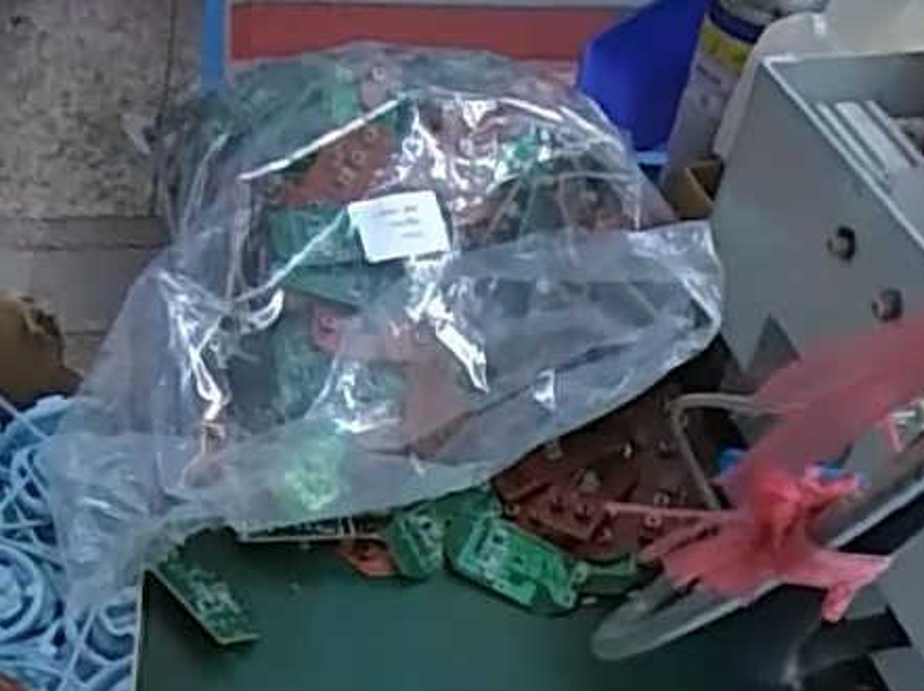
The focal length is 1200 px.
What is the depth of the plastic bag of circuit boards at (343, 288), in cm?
55.1
